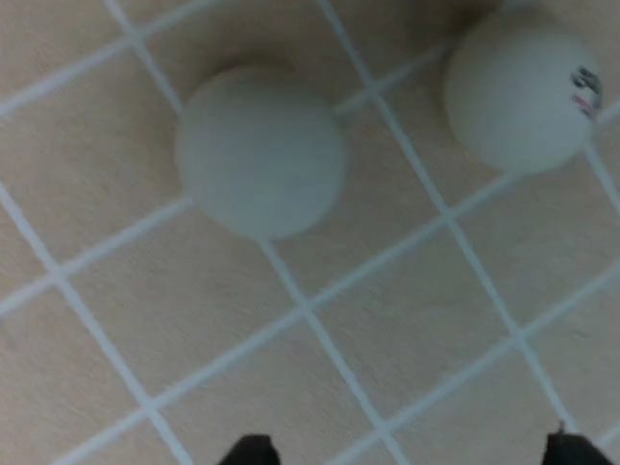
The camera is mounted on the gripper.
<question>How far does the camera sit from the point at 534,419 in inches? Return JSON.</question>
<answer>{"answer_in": 9.4}</answer>
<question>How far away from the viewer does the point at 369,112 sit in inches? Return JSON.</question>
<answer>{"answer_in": 9.3}</answer>
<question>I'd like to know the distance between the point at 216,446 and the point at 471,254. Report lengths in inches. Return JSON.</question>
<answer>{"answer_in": 3.4}</answer>
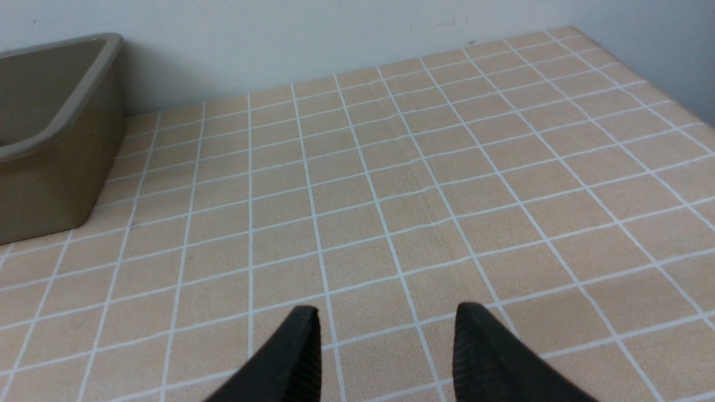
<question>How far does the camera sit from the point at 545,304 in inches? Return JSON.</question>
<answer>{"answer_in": 11.3}</answer>
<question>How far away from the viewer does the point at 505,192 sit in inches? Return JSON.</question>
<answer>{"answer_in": 14.4}</answer>
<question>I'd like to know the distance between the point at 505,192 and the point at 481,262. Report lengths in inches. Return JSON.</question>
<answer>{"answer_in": 2.9}</answer>
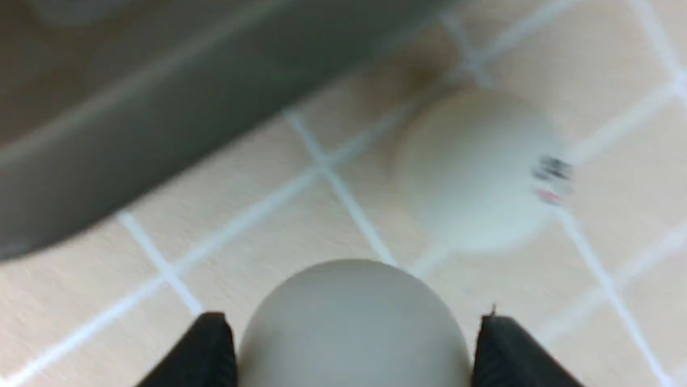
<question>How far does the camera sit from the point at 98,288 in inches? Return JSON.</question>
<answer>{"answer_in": 7.0}</answer>
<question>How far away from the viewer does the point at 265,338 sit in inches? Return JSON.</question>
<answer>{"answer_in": 4.5}</answer>
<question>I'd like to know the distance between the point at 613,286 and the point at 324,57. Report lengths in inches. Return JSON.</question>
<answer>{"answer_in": 5.8}</answer>
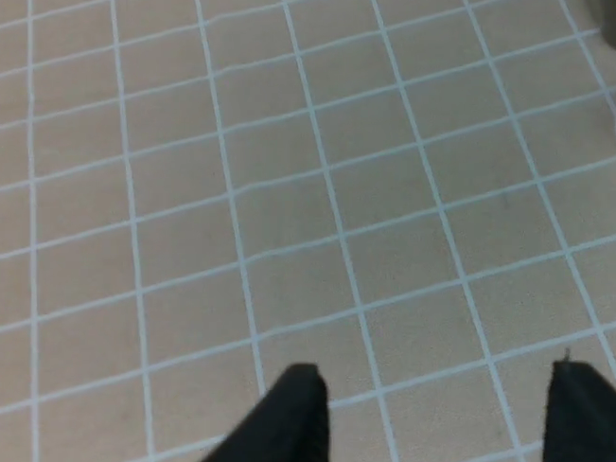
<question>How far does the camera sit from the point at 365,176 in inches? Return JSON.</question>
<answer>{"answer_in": 16.0}</answer>
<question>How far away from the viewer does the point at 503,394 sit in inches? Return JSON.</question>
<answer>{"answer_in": 13.4}</answer>
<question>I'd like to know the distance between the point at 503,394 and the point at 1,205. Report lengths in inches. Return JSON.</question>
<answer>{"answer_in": 10.2}</answer>
